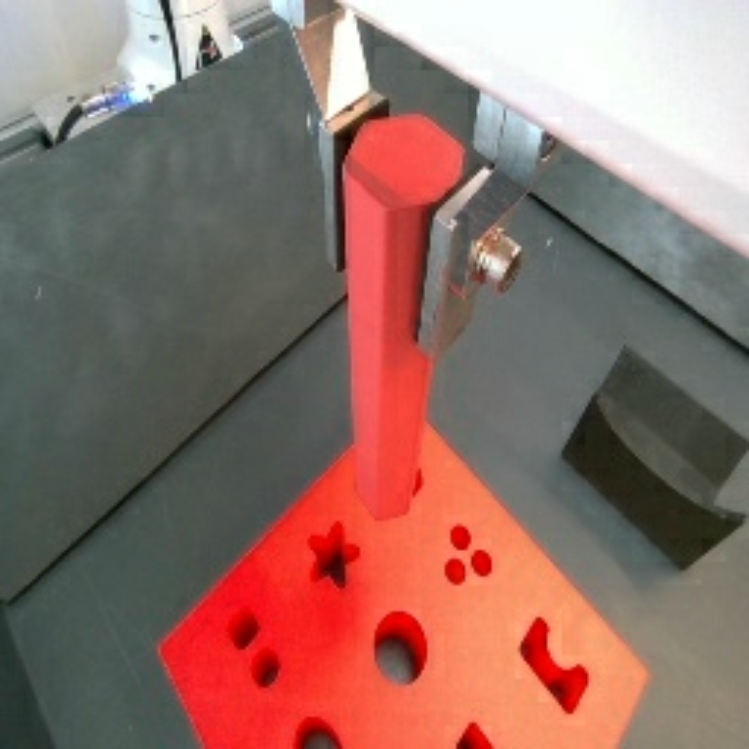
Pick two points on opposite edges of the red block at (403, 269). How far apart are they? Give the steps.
Physical size ≈ 15.1 cm
Opposite edges: (403, 118), (403, 510)
Apparent size = 510 − 118 = 392 px
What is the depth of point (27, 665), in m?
0.328
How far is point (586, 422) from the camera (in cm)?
38.4
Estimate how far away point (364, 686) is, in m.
0.285
